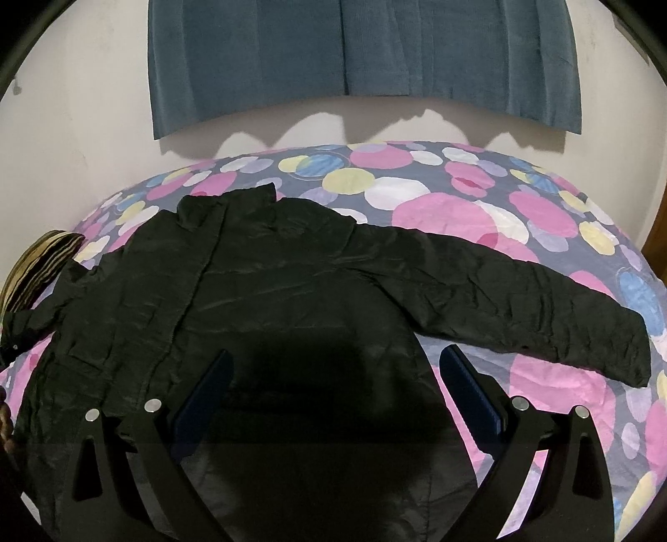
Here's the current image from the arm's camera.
Query: Which one is closer to the lens, the spot at pixel (482, 336) or the spot at pixel (231, 311), in this image? Reply in plain English.
Result: The spot at pixel (482, 336), it seems.
Query: The spot at pixel (310, 454) is how far from the camera? Reply in plain English.
Result: The depth is 14.2 centimeters.
Query: Give me the range from the camera to the spot at pixel (446, 277). Reply in plain English.
Result: About 23.6 centimeters from the camera.
Query: camera to the spot at pixel (367, 342) distance pls
Reply in plain English.
Result: I'd say 20.2 centimeters.
